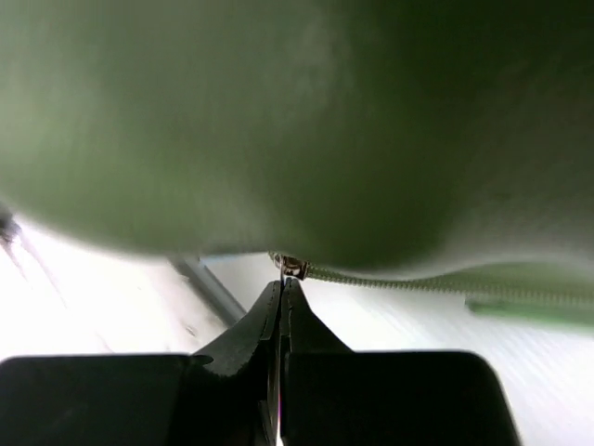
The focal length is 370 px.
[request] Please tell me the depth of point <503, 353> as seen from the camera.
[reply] The camera is 0.219 m from point <503, 353>.
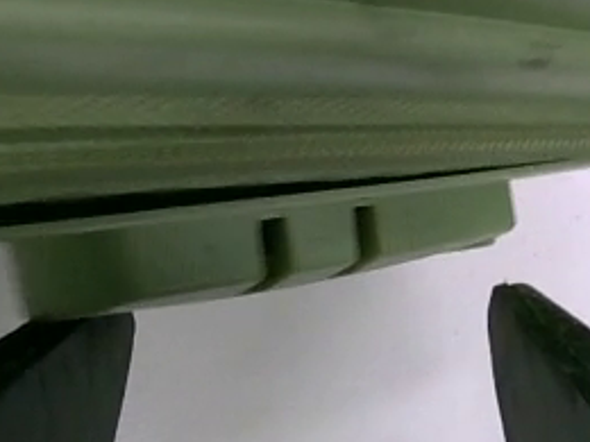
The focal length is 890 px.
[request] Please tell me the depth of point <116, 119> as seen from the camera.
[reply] The camera is 0.079 m from point <116, 119>.
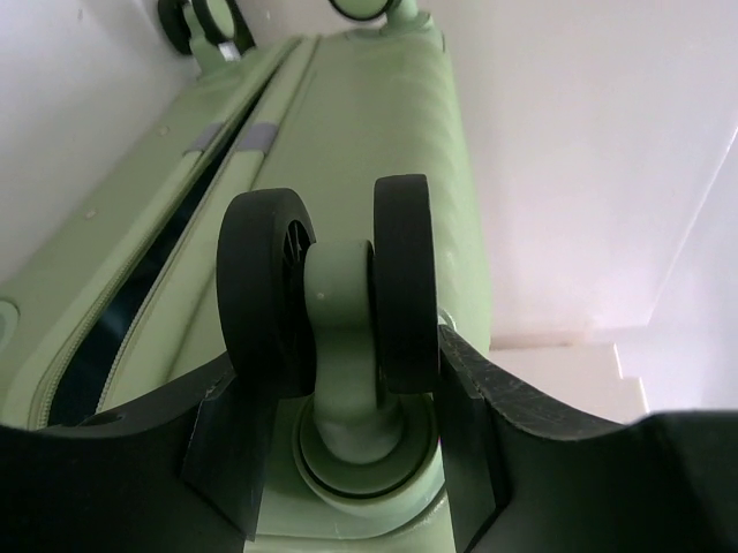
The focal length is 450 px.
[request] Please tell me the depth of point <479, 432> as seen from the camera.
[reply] The camera is 0.081 m from point <479, 432>.
